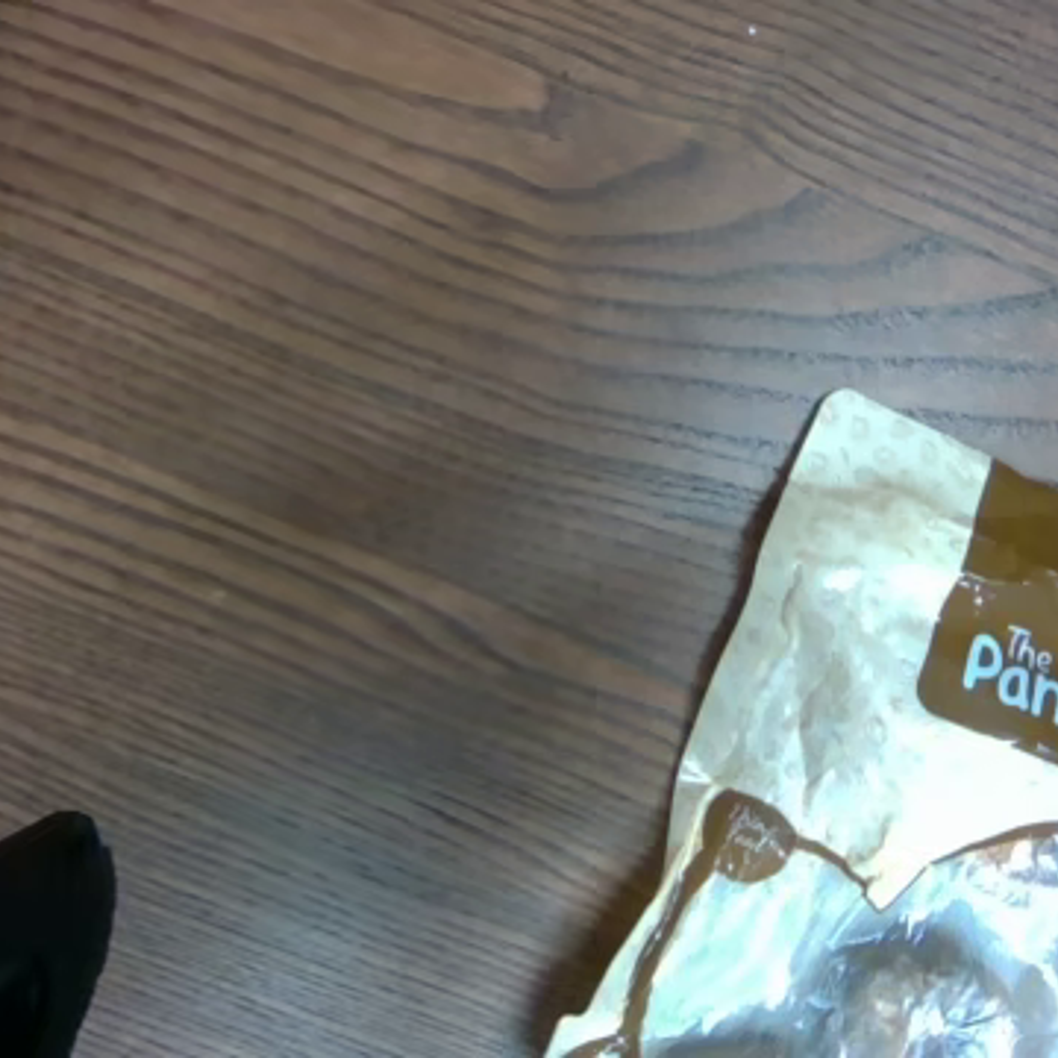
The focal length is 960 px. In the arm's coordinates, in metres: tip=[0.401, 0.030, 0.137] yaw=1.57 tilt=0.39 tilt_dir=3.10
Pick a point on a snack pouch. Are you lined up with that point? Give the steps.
Snack pouch: pixel (1018, 674)
Going straight down, the gripper lands at: (586, 631)
Offset right in the picture ~ 0.098 m
Offset up in the picture ~ -0.005 m
Picture right, in the arm's axes = (cos(yaw), sin(yaw)) = (cos(1.57), sin(1.57)) = (0.001, 1.000)
Picture up, in the arm's axes = (-sin(yaw), cos(yaw)) = (-1.000, 0.001)
Move = offset right * picture right + offset up * picture up = 0.098 * (0.001, 1.000) + (-0.005) * (-1.000, 0.001) = (0.005, 0.098) m
Target = tip + move = (0.401, 0.030) + (0.005, 0.098) = (0.406, 0.128) m
Distance to move = sqrt(0.005**2 + 0.098**2) = 0.098 m
Lined up (within 0.02 m)? 0.098 >= 0.02, so no
